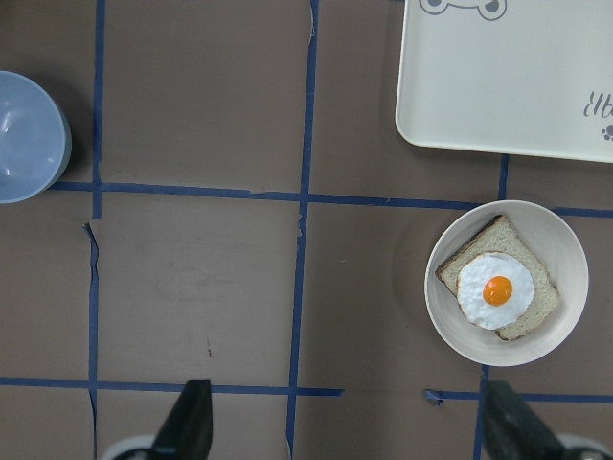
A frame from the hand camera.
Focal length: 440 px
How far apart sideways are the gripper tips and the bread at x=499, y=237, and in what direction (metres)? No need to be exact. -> right 0.21m
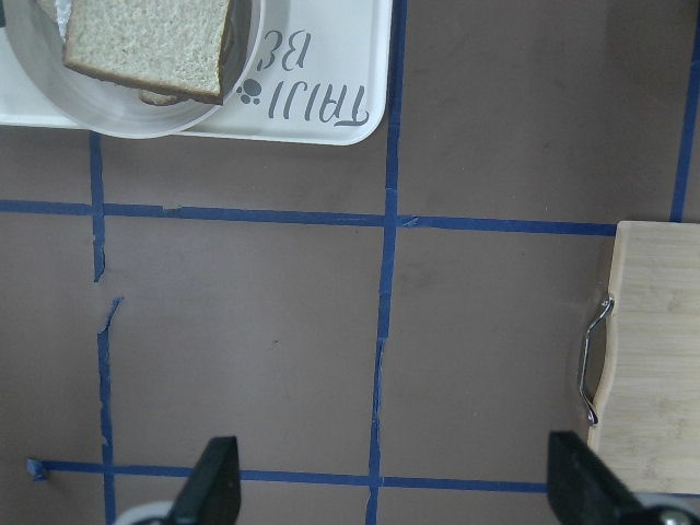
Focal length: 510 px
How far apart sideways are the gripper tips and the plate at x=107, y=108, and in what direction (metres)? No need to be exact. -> left 0.21m
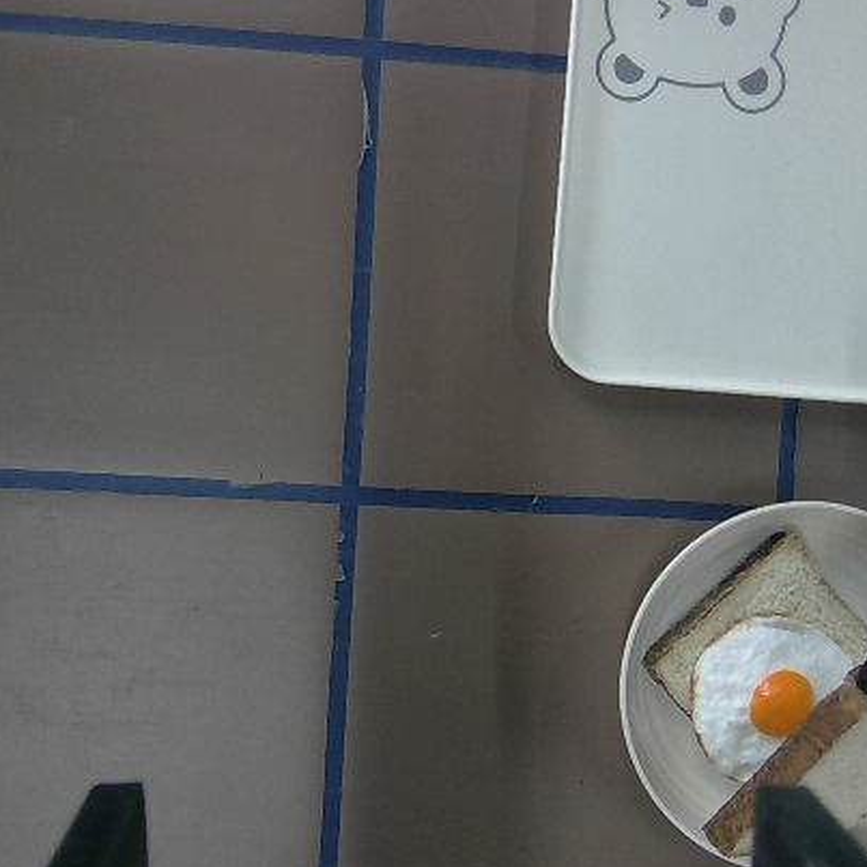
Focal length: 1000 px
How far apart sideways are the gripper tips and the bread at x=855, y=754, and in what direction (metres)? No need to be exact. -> right 0.20m
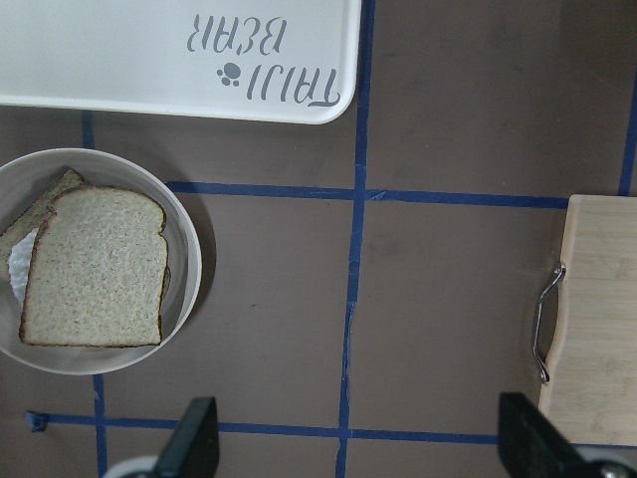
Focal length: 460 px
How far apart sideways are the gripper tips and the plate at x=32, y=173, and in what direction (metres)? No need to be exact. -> left 0.27m
